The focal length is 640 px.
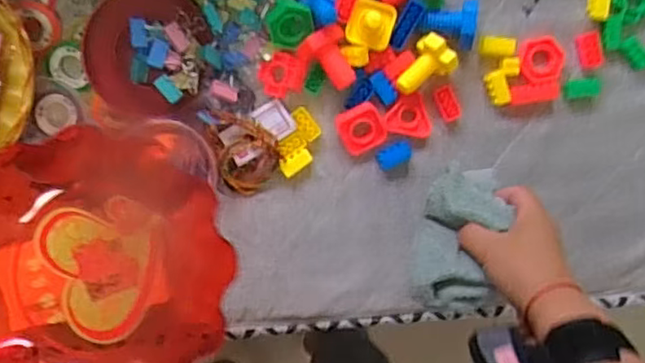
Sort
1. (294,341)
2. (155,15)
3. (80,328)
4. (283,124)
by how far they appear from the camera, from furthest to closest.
(294,341), (283,124), (155,15), (80,328)

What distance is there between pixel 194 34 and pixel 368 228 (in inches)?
10.08

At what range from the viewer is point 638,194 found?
2.196ft

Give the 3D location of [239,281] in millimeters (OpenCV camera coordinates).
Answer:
(-85, 102, 651)

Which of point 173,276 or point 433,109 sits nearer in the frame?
point 173,276

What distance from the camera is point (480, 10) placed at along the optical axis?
63.3 cm

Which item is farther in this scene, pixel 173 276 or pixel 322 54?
pixel 322 54

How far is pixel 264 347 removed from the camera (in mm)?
1114

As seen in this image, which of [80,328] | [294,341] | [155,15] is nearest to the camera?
[80,328]

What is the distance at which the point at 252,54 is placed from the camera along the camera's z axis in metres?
0.612

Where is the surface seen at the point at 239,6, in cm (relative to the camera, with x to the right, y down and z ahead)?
(-8.0, -16.7, 60.4)

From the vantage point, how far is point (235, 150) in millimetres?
614

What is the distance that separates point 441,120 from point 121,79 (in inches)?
12.12

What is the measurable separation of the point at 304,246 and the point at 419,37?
233mm

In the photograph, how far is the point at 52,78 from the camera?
60.5 centimetres

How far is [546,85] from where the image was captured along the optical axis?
0.646m

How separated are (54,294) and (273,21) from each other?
11.97 inches

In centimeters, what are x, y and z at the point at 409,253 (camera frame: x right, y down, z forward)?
(8.8, 7.3, 65.8)

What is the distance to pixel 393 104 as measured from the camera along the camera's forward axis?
2.059 ft

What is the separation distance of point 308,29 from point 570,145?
0.970ft

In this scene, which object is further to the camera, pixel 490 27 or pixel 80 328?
pixel 490 27

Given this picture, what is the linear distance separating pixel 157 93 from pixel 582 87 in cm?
41.9

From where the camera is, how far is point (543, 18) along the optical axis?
638 mm
